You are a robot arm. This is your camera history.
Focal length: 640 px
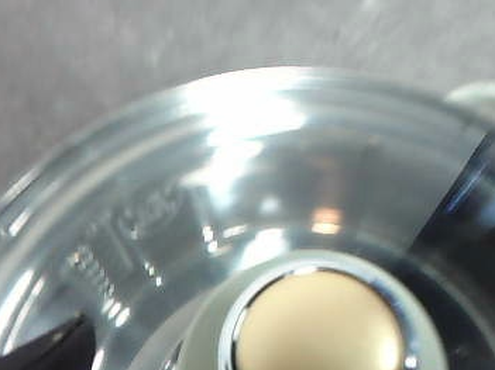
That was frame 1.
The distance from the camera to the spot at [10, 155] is 40.5 cm.
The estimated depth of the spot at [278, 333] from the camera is 14.8 cm.
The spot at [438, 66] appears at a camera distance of 42.3 cm.
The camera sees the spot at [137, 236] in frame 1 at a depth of 24.2 cm.
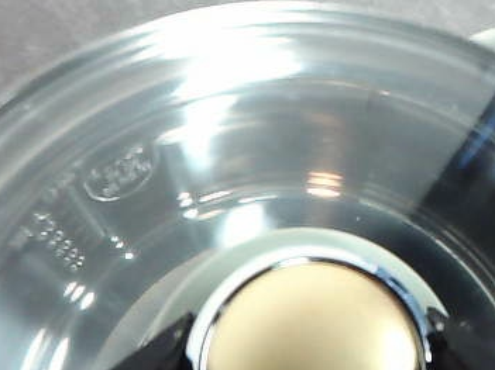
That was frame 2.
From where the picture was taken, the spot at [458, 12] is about 38.8 cm away.
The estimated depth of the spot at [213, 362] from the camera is 10.4 cm.
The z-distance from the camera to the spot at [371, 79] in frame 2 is 21.4 cm.
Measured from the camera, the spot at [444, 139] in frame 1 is 24.6 cm away.
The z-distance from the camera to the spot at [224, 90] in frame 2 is 21.5 cm.
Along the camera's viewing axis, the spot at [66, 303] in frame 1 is 23.3 cm out.
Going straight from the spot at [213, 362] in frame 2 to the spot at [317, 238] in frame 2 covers 3.0 cm.
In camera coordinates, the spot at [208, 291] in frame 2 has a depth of 12.3 cm.
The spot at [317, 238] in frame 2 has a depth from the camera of 11.9 cm.
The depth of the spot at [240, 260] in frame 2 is 12.2 cm.
